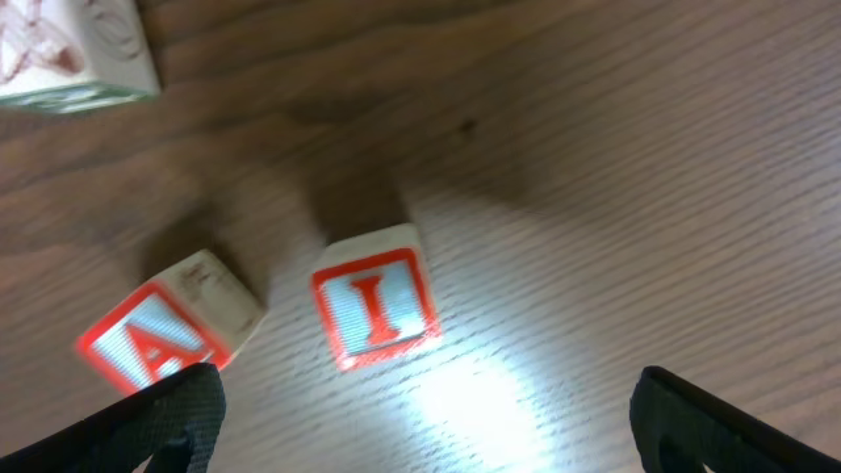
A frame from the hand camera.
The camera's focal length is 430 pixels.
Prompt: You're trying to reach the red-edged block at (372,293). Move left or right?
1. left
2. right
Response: 1

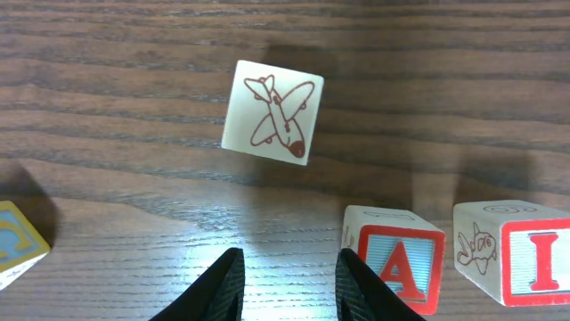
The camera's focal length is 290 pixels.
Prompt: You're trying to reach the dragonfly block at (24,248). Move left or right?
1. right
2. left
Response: 2

